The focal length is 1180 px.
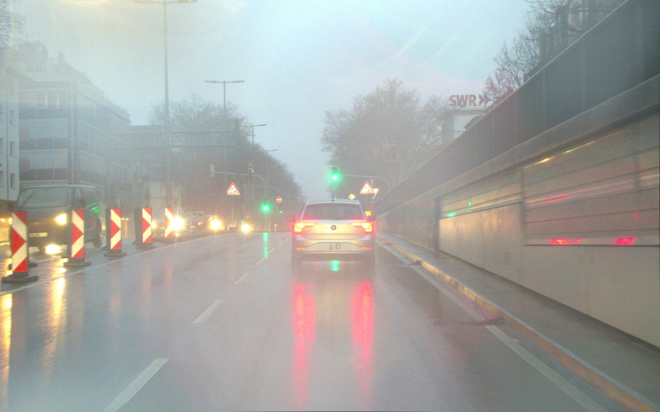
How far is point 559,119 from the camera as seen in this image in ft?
50.5

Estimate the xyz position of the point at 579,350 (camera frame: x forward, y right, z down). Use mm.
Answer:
(10640, 2276, 1331)

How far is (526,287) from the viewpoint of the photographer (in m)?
16.8

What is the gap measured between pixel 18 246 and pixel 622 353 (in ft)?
39.2

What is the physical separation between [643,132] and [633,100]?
449mm

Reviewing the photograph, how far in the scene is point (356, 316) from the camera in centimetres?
2273

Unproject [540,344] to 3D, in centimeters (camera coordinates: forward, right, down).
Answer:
(1167, 211, 141)

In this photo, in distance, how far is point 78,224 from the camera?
24.5 meters

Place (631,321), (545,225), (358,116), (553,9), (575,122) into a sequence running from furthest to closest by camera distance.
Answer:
(358,116) → (553,9) → (545,225) → (575,122) → (631,321)

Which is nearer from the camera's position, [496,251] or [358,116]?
[496,251]

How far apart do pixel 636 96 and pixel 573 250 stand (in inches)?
122

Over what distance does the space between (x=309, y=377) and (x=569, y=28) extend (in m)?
22.0

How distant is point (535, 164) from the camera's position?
15.1m

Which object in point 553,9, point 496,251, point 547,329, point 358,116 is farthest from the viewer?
point 358,116

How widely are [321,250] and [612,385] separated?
13933 millimetres

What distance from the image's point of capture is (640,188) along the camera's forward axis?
10590 millimetres

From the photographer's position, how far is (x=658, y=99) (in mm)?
9399

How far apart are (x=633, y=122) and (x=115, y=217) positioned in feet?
68.1

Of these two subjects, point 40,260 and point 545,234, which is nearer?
point 545,234

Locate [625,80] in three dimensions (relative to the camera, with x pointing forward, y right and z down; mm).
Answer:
(11864, 3003, -1215)

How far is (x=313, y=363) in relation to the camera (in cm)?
2255

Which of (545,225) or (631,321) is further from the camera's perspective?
(545,225)

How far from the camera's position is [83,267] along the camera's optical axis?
20.0 metres
